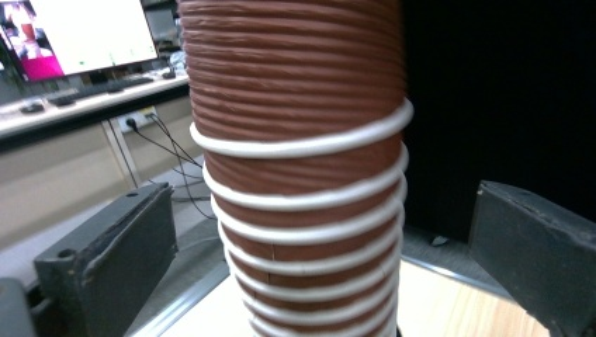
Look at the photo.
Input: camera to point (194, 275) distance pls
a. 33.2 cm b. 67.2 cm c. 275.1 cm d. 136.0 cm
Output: d
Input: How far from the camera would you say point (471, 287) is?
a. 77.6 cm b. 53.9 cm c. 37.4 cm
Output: c
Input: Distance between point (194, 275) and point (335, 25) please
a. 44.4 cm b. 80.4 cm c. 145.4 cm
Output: c
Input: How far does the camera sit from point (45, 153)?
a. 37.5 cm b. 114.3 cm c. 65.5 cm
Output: b
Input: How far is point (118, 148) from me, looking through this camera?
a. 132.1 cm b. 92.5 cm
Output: a
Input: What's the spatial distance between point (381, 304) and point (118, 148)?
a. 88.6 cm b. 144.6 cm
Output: b
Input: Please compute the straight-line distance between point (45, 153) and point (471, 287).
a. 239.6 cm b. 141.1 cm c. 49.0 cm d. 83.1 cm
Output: b
